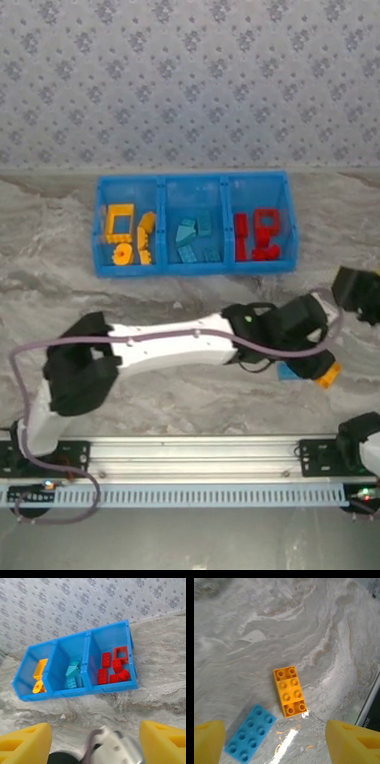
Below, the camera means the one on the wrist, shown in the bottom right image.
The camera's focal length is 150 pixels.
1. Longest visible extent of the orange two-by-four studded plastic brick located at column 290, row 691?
Roughly 63 mm at its longest.
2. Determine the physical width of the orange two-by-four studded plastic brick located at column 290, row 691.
Looks like 33 mm.
